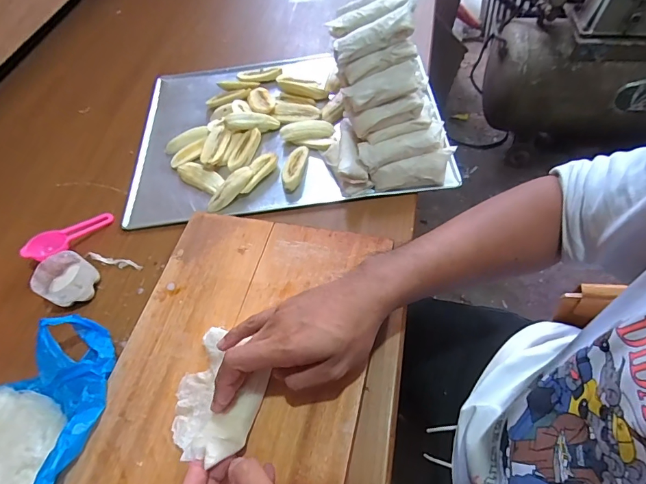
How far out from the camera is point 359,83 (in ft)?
1.56

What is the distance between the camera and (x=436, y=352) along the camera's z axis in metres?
0.55

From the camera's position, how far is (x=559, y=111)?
1258mm

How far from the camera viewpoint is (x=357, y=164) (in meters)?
0.49

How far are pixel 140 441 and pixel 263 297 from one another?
0.562 feet

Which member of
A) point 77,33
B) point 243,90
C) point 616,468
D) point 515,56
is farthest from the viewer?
point 515,56

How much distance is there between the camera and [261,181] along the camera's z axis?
559 millimetres

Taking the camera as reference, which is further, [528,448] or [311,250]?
[311,250]

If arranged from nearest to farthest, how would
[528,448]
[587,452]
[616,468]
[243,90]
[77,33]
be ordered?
[616,468] → [587,452] → [528,448] → [243,90] → [77,33]

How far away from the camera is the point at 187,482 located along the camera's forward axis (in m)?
0.30

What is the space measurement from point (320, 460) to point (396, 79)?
0.41m

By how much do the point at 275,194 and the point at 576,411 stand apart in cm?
40.9

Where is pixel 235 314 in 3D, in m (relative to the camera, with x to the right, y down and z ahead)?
(-0.093, 0.078, 0.431)

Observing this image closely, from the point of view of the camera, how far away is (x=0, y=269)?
544 mm

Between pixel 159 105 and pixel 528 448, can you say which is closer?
pixel 528 448

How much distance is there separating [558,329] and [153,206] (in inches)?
22.95

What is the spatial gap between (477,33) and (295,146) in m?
1.88

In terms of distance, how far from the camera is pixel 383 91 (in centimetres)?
47.1

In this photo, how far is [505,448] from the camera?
36.6cm

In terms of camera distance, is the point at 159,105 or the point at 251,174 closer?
the point at 251,174

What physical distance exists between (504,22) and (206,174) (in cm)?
114.1

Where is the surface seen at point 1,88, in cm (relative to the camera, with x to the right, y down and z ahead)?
(-64.2, -30.9, 83.1)

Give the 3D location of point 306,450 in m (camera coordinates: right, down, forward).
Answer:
(-0.014, 0.183, 0.347)
